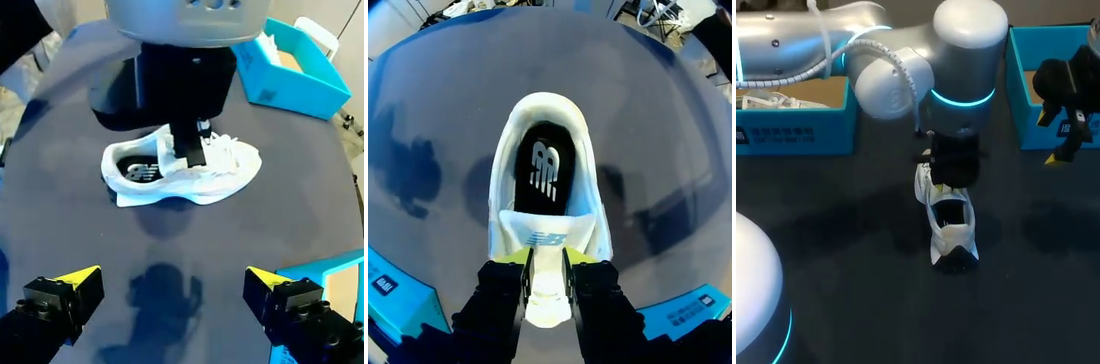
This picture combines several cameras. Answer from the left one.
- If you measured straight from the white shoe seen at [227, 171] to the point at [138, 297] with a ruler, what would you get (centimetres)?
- 27.0 cm
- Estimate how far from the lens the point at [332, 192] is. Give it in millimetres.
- 410 mm
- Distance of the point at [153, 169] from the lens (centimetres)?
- 34.4 cm
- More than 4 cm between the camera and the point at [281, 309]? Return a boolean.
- true
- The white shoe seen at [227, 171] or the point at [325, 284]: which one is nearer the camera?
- the point at [325, 284]
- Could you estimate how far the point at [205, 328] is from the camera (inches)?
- 11.4 in
